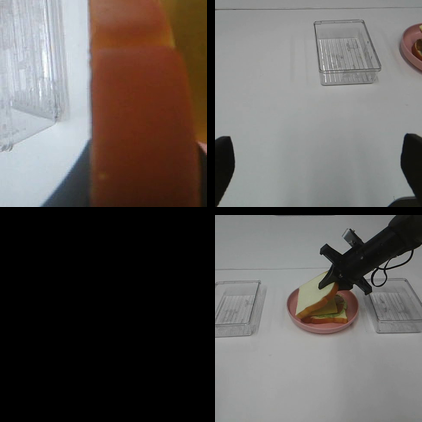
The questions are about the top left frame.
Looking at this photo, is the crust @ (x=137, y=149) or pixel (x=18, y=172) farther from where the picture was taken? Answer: pixel (x=18, y=172)
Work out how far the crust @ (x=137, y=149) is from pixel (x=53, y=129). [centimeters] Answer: roughly 25.7 cm
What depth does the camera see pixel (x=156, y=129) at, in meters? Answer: roughly 0.088 m
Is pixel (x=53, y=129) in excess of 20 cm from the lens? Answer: yes
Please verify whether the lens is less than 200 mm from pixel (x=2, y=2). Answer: no
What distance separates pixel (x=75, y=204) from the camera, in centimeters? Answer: roughly 8.7 cm
